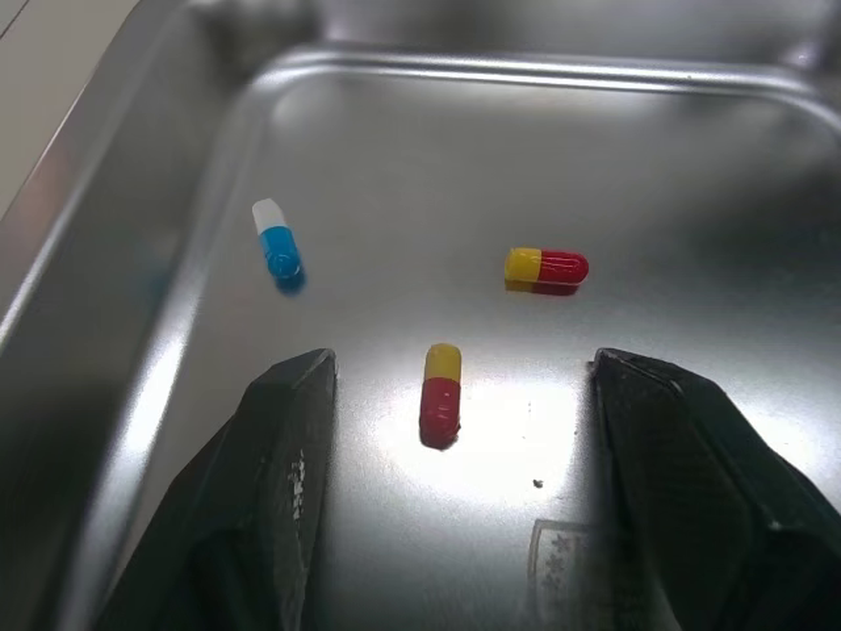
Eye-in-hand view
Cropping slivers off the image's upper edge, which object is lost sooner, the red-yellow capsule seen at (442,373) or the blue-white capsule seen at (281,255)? the blue-white capsule
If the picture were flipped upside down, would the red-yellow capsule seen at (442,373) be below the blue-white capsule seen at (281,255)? no
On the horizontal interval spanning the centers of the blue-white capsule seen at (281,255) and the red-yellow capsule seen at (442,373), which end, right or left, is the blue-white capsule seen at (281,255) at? left
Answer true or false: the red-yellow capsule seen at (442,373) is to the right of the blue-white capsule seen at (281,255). true
